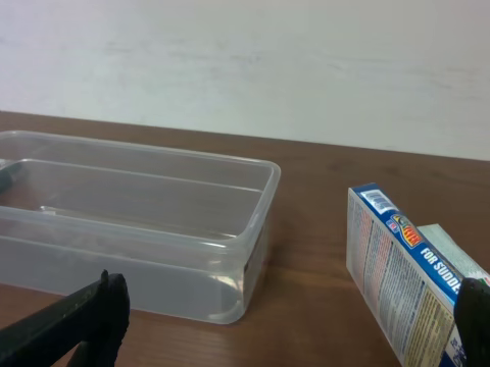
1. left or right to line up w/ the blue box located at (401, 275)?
right
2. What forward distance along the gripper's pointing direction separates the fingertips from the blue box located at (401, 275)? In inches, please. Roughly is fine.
4
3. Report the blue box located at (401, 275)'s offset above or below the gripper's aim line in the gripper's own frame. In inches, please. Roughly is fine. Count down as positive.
3
